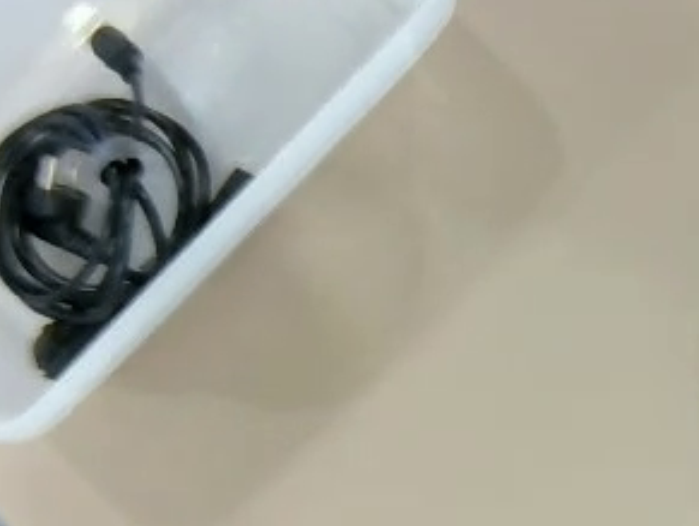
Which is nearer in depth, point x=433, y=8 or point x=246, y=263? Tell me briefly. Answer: Looks like point x=433, y=8.
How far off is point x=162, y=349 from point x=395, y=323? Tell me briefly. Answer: ~137 millimeters
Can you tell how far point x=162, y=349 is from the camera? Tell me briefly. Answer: Looks like 500 millimeters.
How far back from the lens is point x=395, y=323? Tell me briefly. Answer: 487 millimeters, roughly.
